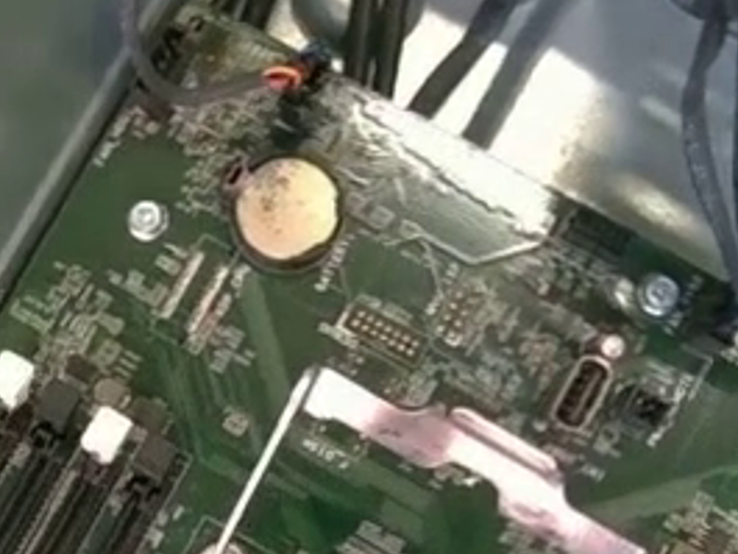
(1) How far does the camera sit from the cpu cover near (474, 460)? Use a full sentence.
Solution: From where the picture was taken, the cpu cover near (474, 460) is about 21.2 centimeters away.
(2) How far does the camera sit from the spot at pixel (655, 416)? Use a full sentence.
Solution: From where the picture was taken, the spot at pixel (655, 416) is about 21.0 centimeters away.
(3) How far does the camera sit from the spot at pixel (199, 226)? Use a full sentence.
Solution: From where the picture was taken, the spot at pixel (199, 226) is about 22.0 centimeters away.
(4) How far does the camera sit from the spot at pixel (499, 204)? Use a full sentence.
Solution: From where the picture was taken, the spot at pixel (499, 204) is about 22.3 centimeters away.
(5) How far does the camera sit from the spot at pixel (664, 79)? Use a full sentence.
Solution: From where the picture was taken, the spot at pixel (664, 79) is about 24.4 centimeters away.
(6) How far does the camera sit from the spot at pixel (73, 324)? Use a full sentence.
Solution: From where the picture was taken, the spot at pixel (73, 324) is about 21.5 centimeters away.
